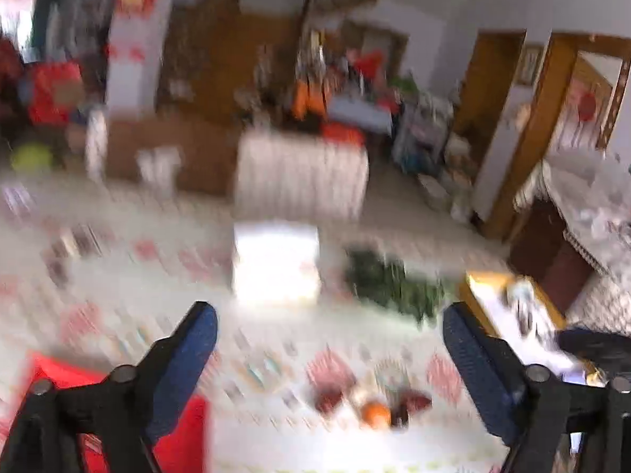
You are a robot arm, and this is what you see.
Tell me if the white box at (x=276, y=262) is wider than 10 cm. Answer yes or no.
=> Yes
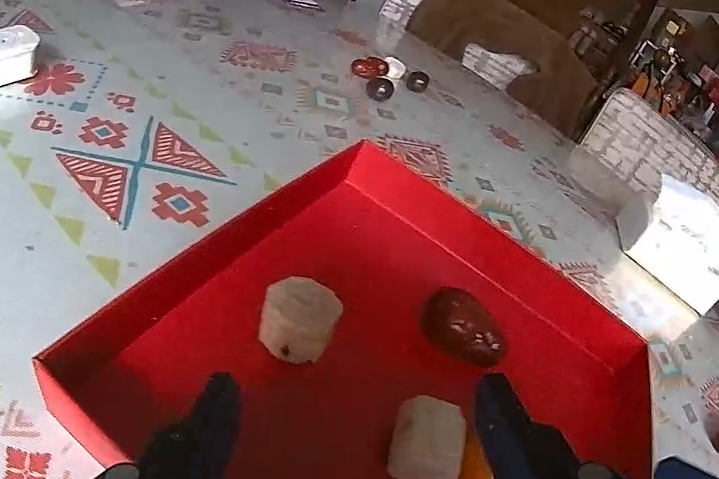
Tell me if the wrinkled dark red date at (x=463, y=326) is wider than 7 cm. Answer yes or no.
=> No
